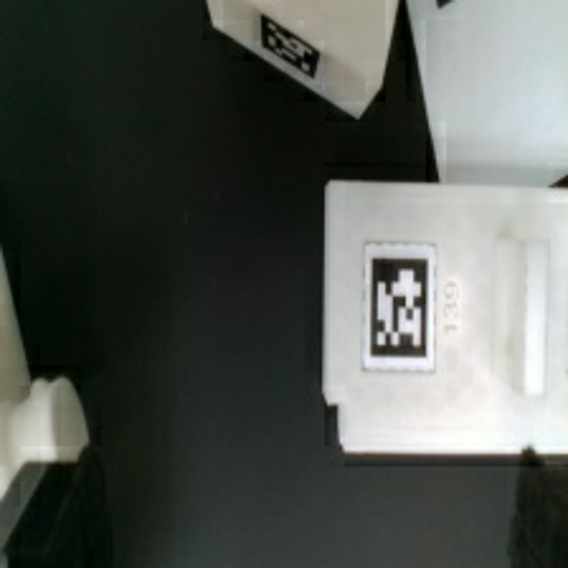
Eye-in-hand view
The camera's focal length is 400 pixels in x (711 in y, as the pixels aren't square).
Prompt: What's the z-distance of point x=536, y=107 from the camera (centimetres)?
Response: 15

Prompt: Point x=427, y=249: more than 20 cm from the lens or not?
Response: No

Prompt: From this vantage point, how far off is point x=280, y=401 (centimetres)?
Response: 15

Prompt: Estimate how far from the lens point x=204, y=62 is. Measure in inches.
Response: 6

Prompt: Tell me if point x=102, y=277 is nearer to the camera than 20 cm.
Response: Yes

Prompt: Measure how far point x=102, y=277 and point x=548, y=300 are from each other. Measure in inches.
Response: 6

